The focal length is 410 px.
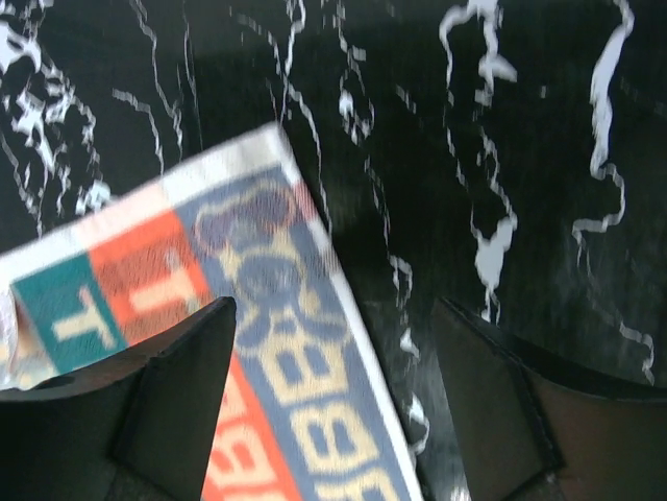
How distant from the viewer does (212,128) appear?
182mm

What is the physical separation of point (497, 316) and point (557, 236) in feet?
0.130

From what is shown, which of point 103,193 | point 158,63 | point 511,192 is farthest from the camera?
point 103,193

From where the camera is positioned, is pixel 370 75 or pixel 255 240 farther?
pixel 255 240

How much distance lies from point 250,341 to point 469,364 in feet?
0.400

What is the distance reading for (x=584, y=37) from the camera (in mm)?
140

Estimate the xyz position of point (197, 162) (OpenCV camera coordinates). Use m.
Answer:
(-0.064, -0.042, 0.186)

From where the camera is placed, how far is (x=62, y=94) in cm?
19.7

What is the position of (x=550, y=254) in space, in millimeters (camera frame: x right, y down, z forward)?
(83, 0, 158)

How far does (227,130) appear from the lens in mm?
180

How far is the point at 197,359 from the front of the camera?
4.22 inches

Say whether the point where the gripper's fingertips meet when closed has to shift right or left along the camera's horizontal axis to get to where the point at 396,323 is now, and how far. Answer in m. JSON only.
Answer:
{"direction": "right", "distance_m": 0.028}

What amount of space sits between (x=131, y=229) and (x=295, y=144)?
9.6 centimetres

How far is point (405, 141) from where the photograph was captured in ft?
0.532

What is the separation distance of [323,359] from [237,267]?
0.195ft

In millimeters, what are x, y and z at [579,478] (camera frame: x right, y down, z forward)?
(38, 35, 63)

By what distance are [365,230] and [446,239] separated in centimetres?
3.4

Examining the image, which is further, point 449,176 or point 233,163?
point 233,163

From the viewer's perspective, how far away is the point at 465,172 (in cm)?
15.9

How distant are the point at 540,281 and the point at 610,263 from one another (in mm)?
25

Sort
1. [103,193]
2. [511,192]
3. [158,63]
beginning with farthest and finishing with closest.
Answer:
[103,193] → [158,63] → [511,192]

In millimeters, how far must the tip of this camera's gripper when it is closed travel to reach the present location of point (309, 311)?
42

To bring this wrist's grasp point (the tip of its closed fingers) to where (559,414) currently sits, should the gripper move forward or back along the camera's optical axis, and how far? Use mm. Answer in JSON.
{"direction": "back", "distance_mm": 85}

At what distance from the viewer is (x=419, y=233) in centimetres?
16.9

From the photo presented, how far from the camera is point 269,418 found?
8.20 inches

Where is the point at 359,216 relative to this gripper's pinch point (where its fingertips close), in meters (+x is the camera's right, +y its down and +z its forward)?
(0.011, -0.036, 0.025)
